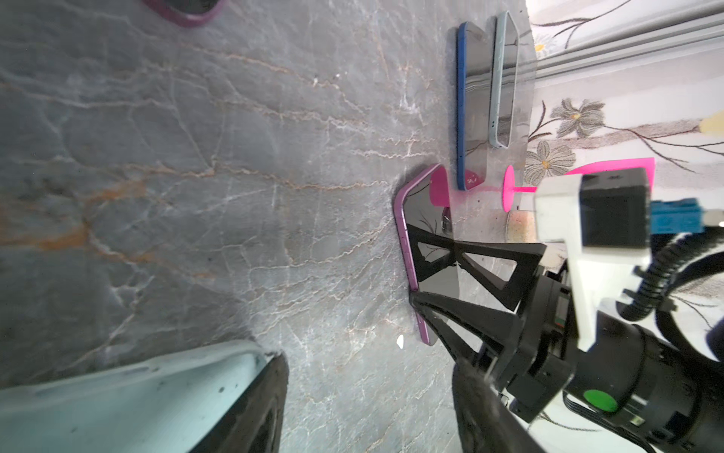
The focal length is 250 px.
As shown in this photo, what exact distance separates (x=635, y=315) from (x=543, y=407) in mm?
77

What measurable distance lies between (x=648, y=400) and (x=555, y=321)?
5.4 centimetres

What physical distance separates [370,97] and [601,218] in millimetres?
136

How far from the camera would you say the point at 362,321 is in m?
0.166

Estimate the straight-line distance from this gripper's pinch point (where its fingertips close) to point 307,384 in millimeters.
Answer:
60

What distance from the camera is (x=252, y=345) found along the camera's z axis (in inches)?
4.31

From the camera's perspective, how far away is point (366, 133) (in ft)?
0.503

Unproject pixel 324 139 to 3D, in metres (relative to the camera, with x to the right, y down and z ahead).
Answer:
(-0.024, -0.040, 0.130)

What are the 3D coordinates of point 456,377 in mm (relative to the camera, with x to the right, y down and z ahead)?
(30, 50, 89)

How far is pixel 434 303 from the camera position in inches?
7.33

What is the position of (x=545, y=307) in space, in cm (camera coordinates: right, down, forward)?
(11.5, 5.1, 16.6)

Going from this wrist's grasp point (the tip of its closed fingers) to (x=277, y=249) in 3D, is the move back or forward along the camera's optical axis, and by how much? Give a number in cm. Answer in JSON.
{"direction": "forward", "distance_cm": 2.0}

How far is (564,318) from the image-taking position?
0.160 m

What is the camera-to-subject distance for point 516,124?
447 mm

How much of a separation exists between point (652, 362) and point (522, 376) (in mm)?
72

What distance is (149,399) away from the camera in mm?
84

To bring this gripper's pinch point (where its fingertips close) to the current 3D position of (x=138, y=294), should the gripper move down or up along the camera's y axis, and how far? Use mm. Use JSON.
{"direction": "up", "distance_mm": 30}

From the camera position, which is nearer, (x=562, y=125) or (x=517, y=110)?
(x=517, y=110)

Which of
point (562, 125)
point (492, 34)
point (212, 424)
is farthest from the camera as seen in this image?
point (562, 125)

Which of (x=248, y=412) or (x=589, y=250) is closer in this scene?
(x=248, y=412)

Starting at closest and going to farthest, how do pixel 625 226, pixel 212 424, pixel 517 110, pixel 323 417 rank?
pixel 212 424 < pixel 625 226 < pixel 323 417 < pixel 517 110

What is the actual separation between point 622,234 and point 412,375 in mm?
180

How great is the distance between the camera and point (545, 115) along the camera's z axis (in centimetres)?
60.7

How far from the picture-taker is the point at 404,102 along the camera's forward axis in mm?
180

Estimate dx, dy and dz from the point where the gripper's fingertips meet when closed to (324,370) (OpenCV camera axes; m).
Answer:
(-0.025, 0.027, 0.049)

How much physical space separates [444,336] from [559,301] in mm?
81

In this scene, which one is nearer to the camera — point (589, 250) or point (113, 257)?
point (113, 257)
